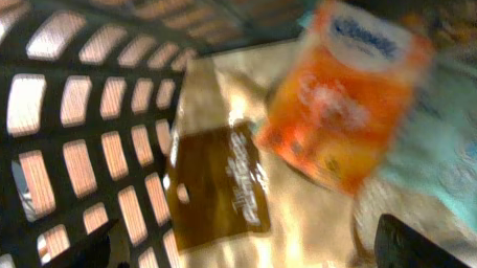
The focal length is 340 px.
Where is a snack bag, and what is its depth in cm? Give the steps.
Pixel: (344, 94)
Edge pixels: (308, 174), (380, 20)
Size in the image = sqrt((380 - 308)**2 + (174 - 20)**2) = 170 px
Real size ~ 7.2 cm
Depth = focal length * real size / size in the image = 340 * 7.2 / 170 = 14.4 cm
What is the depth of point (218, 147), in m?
0.210
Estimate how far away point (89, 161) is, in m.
0.156
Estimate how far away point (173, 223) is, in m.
0.200
